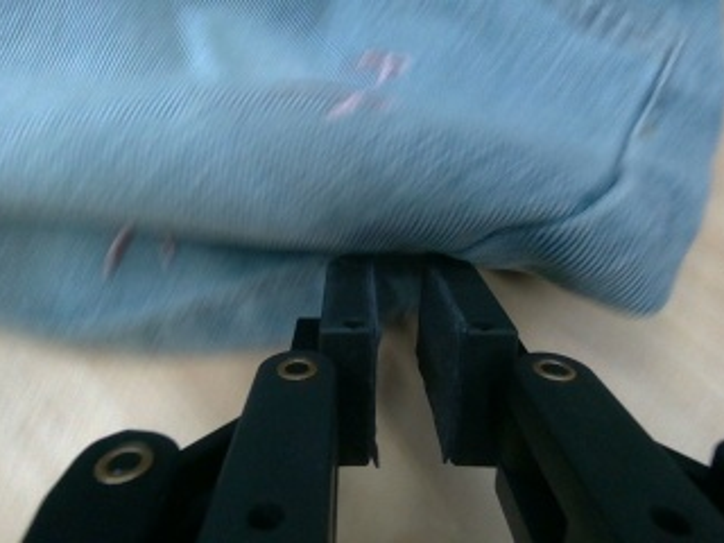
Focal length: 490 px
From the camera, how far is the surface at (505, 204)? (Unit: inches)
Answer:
3.6
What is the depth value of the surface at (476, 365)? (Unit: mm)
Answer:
76
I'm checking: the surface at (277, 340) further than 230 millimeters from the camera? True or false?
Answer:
False
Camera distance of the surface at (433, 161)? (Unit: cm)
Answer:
9.0
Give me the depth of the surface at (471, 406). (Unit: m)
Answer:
0.078
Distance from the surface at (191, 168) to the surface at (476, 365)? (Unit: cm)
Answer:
6.1
